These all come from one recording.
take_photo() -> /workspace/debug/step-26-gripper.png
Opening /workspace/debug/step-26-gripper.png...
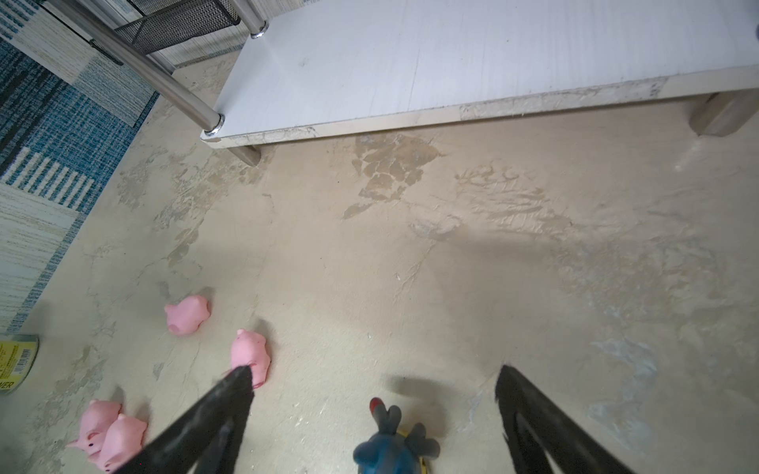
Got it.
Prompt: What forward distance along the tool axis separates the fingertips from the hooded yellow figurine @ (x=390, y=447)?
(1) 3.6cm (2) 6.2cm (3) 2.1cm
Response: 3

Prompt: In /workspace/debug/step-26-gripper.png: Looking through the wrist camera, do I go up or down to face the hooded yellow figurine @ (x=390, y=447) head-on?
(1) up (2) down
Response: 2

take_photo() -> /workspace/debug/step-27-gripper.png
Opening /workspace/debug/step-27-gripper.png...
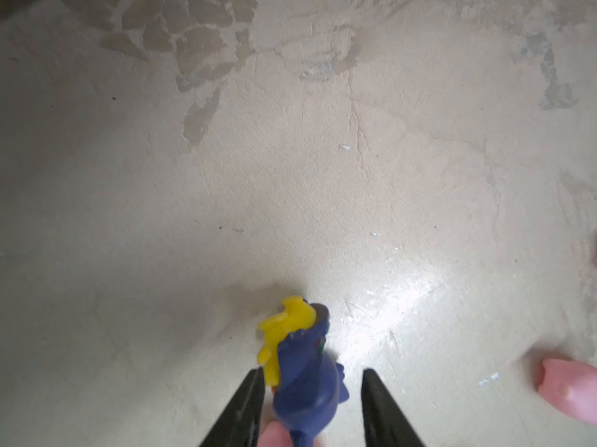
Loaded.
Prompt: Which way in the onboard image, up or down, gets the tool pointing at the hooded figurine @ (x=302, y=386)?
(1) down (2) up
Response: 1

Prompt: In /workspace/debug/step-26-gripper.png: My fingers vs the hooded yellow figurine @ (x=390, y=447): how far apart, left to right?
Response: right by 1.0cm

